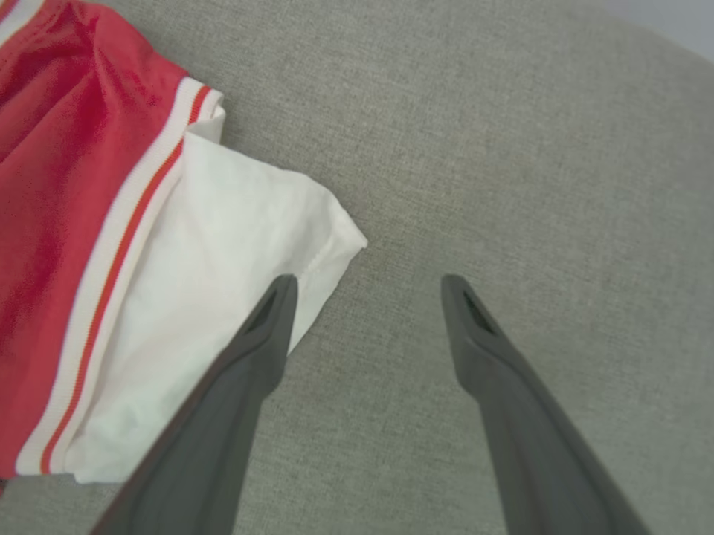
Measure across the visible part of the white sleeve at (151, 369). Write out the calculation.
Actual size ≈ 13.7 cm
Endpoints: (76, 478), (288, 172)
Size in pixels = √((288 - 76)² + (478 - 172)²) = 372 px
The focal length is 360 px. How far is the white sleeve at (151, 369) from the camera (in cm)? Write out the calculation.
Depth = focal length × actual size / size in pixels = 360 × 13.7 / 372 = 13.3 cm
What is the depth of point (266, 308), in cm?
9.2
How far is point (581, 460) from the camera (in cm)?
5.7
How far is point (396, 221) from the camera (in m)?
0.165
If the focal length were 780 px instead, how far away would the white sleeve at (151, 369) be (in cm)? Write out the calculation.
Depth = focal length × actual size / size in pixels = 780 × 13.7 / 372 = 28.7 cm
